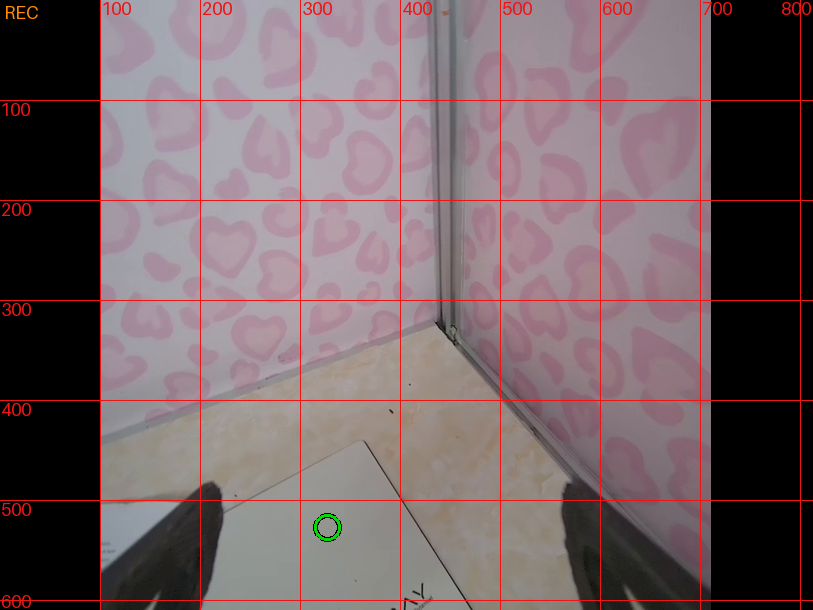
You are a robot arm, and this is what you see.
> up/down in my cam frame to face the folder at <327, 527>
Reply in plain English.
Shift down.
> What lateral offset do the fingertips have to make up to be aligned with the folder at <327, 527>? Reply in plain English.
Probably 5.6 centimeters left.
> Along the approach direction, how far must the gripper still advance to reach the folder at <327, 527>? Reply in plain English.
14.0 centimeters ahead.
